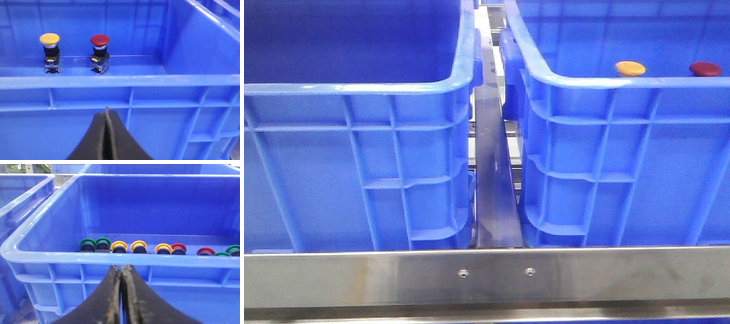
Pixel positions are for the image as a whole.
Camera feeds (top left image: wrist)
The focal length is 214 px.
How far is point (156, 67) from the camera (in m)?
0.486
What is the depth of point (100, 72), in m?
0.468
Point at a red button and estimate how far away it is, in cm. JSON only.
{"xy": [99, 40], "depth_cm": 42.7}
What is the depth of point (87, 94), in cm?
18.6
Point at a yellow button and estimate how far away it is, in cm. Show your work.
Position in the image: (49, 39)
Endpoints: (39, 39), (59, 39)
Size in the image = 59 - 39 = 20 px
True size ~ 3.8 cm
Depth = focal length * true size / size in the image = 214 * 3.8 / 20 = 40.7 cm
